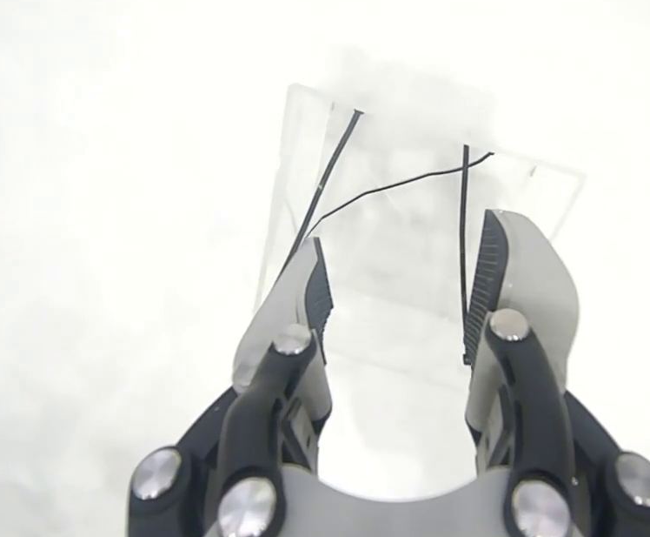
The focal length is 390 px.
1. please estimate depth for point (266, 77)
No need to be exact. Spell it out.
six inches
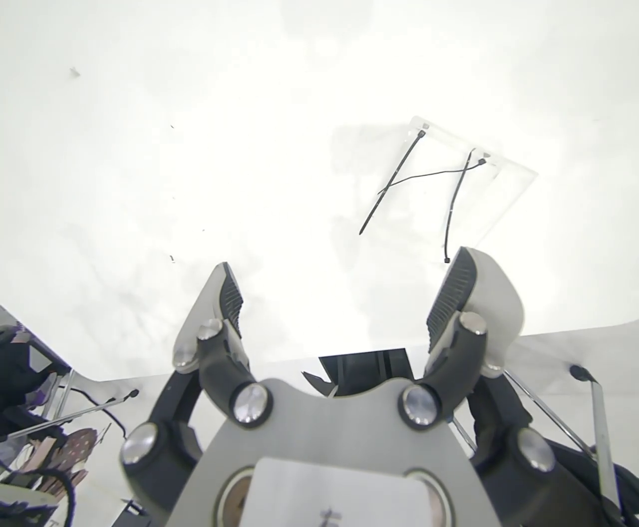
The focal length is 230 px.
2. please estimate depth for point (499, 339)
No need to be exact. Spell it out.
three inches
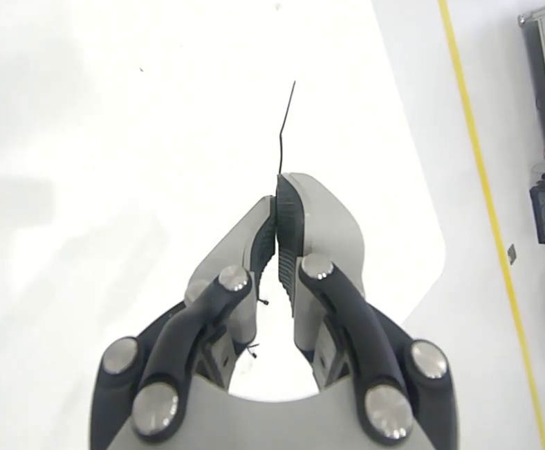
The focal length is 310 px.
3. please estimate depth for the white table at (83, 55)
No need to be exact. Spell it out.
ten inches
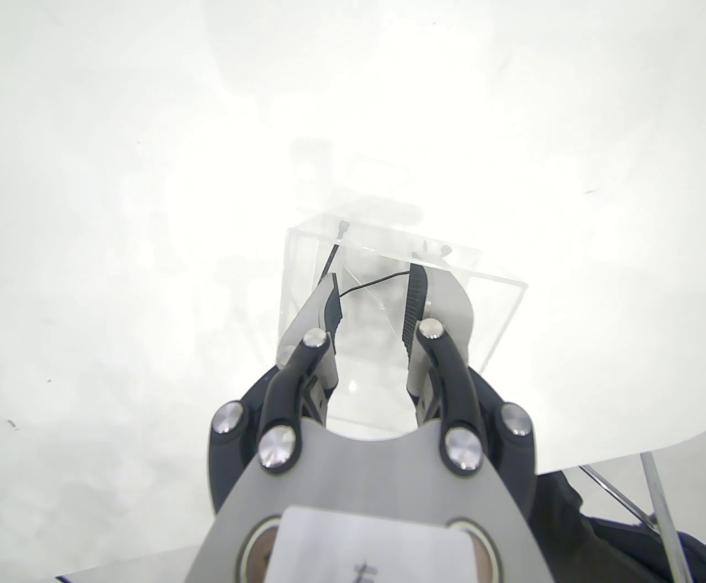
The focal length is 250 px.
4. please estimate depth for point (472, 27)
No need to be exact. Spell it out.
four inches
